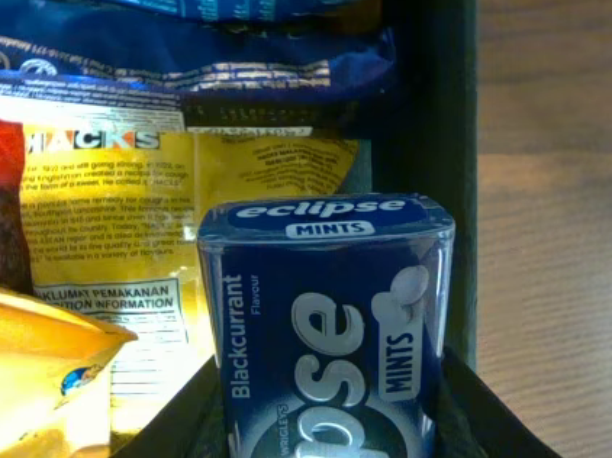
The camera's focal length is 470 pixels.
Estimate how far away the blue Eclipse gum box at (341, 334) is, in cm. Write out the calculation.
Real span: about 3.5 cm
Endpoints: (215, 334), (443, 334)
Apparent span = 443 - 215 = 228 px
Distance from the camera = focal length * real span / apparent span = 470 * 3.5 / 228 = 7.2 cm
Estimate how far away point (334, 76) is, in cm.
11.2
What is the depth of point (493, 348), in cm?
20.5
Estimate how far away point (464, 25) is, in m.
0.10
